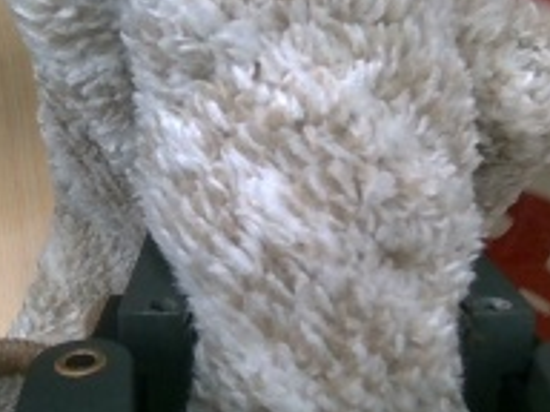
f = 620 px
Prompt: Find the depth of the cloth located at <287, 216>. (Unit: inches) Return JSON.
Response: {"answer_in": 2.8}

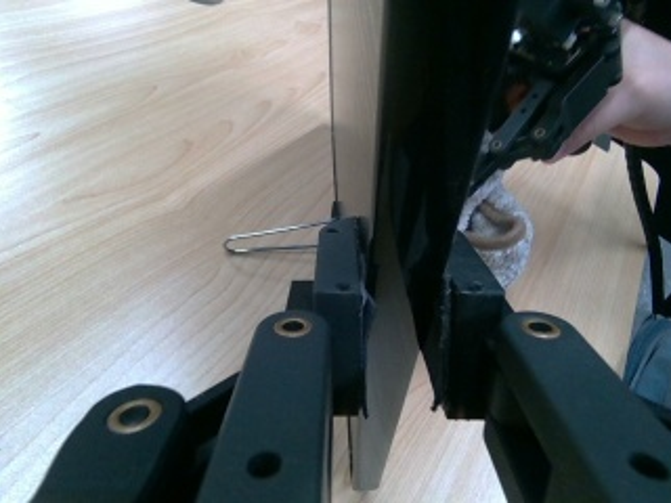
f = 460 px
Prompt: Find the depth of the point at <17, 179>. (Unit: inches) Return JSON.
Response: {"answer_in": 10.7}

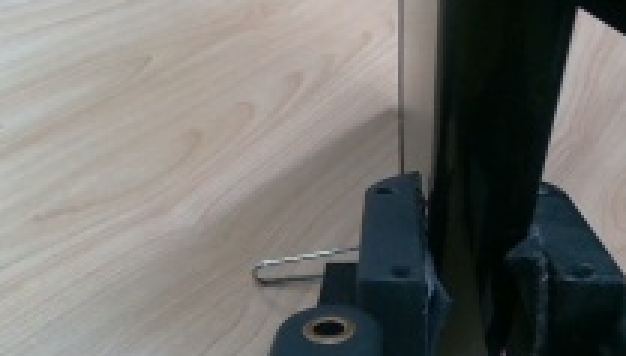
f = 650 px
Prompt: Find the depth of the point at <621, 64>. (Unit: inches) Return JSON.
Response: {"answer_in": 21.8}

